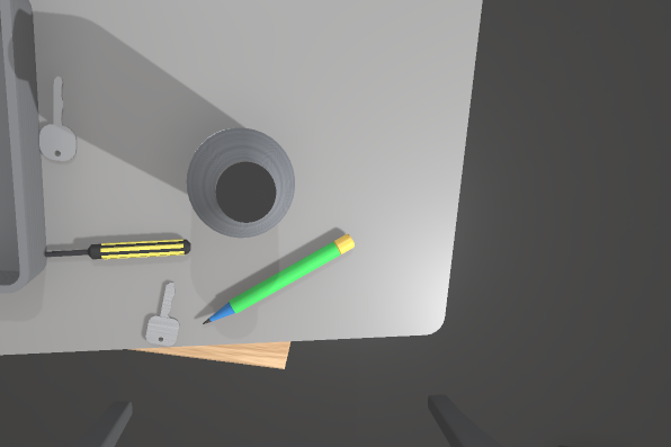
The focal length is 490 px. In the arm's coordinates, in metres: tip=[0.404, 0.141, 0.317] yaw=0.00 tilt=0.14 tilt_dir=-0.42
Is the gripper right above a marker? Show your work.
Marker: at (284, 277)
Where the gripper would land: (243, 256)
Offset right in the image: about 0.030 m
Offset up in the image: about -0.015 m
Image right, in the arm's axes = (cos(yaw), sin(yaw)) = (cos(0.00), sin(0.00)) = (1.000, 0.000)
Image up, in the arm's axes = (-sin(yaw), cos(yaw)) = (0.000, 1.000)
Move = offset right * image right + offset up * image up = 0.030 * (1.000, 0.000) + (-0.015) * (0.000, 1.000) = (0.030, -0.015) m
Goal = tip + move = (0.404, 0.141) + (0.030, -0.015) = (0.434, 0.126) m
Length of the move = sqrt(0.030^2 + (-0.015)^2) = 0.034 m
Lined up (within 0.02 m)? 0.034 >= 0.02, so no
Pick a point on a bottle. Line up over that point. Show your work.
Bottle: at (240, 182)
Where the gripper would land: (243, 256)
Offset right in the image: about -0.006 m
Offset up in the image: about 0.070 m
Image right, in the arm's axes = (cos(yaw), sin(yaw)) = (cos(0.00), sin(0.00)) = (1.000, 0.000)
Image up, in the arm's axes = (-sin(yaw), cos(yaw)) = (0.000, 1.000)
Move = offset right * image right + offset up * image up = -0.006 * (1.000, 0.000) + 0.070 * (0.000, 1.000) = (-0.006, 0.070) m
Goal = tip + move = (0.404, 0.141) + (-0.006, 0.070) = (0.398, 0.211) m
Length of the move = sqrt((-0.006)^2 + 0.070^2) = 0.070 m
Lined up before the move (within 0.02 m)? 0.070 >= 0.02, so no
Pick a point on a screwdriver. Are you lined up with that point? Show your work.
Screwdriver: at (130, 249)
Where the gripper would land: (243, 256)
Offset right in the image: about -0.083 m
Offset up in the image: about 0.013 m
Image right, in the arm's axes = (cos(yaw), sin(yaw)) = (cos(0.00), sin(0.00)) = (1.000, 0.000)
Image up, in the arm's axes = (-sin(yaw), cos(yaw)) = (0.000, 1.000)
Move = offset right * image right + offset up * image up = -0.083 * (1.000, 0.000) + 0.013 * (0.000, 1.000) = (-0.083, 0.013) m
Goal = tip + move = (0.404, 0.141) + (-0.083, 0.013) = (0.321, 0.154) m
Length of the move = sqrt((-0.083)^2 + 0.013^2) = 0.084 m
Lined up (within 0.02 m)? 0.084 >= 0.02, so no
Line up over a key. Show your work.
Key: at (163, 322)
Where the gripper would land: (243, 256)
Offset right in the image: about -0.065 m
Offset up in the image: about -0.049 m
Image right, in the arm's axes = (cos(yaw), sin(yaw)) = (cos(0.00), sin(0.00)) = (1.000, 0.000)
Image up, in the arm's axes = (-sin(yaw), cos(yaw)) = (0.000, 1.000)
Move = offset right * image right + offset up * image up = -0.065 * (1.000, 0.000) + (-0.049) * (0.000, 1.000) = (-0.065, -0.049) m
Goal = tip + move = (0.404, 0.141) + (-0.065, -0.049) = (0.339, 0.092) m
Length of the move = sqrt((-0.065)^2 + (-0.049)^2) = 0.081 m
Lined up before the move (within 0.02 m)? 0.081 >= 0.02, so no
